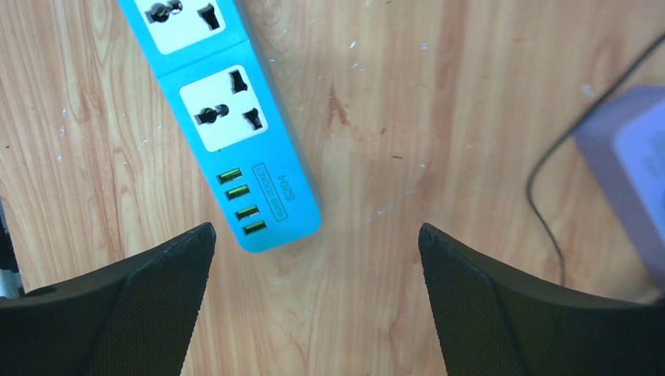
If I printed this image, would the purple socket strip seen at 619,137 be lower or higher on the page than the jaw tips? Higher.
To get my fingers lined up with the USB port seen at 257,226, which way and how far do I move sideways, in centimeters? left 3.3
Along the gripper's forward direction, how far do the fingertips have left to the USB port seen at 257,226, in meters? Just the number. 0.020
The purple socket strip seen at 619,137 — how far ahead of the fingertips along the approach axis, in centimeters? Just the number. 5.4
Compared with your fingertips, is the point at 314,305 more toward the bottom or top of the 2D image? Bottom.
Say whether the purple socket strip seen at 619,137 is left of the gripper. No.
